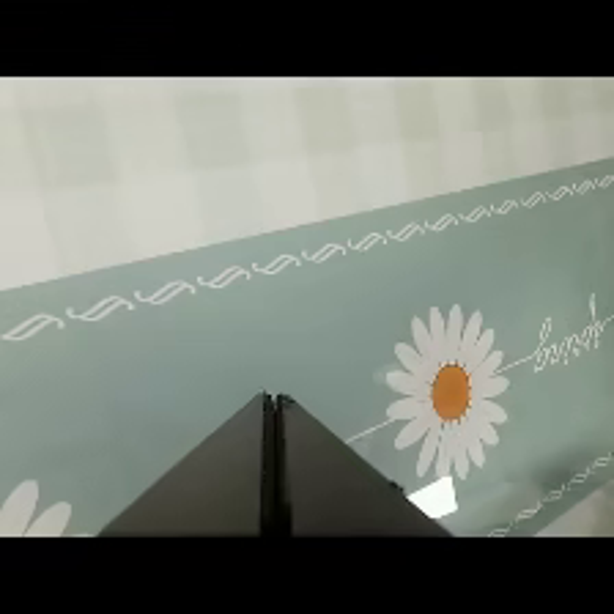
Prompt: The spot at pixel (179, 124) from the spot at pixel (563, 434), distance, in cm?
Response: About 37.8 centimeters.

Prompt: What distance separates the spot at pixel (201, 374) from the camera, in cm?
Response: About 34.1 centimeters.

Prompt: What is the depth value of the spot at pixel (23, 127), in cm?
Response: About 29.3 centimeters.

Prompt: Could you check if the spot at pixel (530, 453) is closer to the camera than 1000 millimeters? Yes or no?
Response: Yes.

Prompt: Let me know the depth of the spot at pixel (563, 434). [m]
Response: About 0.516 meters.

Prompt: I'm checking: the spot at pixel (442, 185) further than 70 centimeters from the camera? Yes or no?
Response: No.

